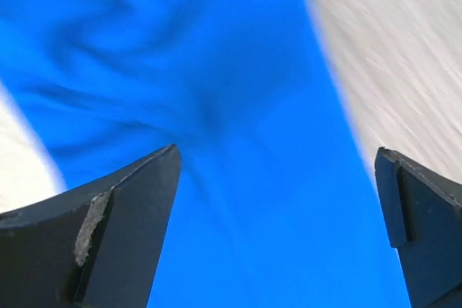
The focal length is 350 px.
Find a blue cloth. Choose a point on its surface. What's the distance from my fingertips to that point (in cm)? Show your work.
Where the fingertips would meet: pixel (277, 156), depth ≈ 14.9 cm
Blue cloth: pixel (154, 29), depth ≈ 23.7 cm
Ahead = object depth - fingertip depth = 23.7 - 14.9 = 8.8 cm
Right of the fingertips ≈ -8.5 cm
Down from the fingertips ≈ -7.6 cm
Straight-line distance = √(ahead² + right² + down²) = √(8.8² + (-8.5)² + (-7.6)²) = 14.4 cm
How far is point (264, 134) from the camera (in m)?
0.271
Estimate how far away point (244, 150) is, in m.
0.268
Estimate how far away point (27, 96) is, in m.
0.225
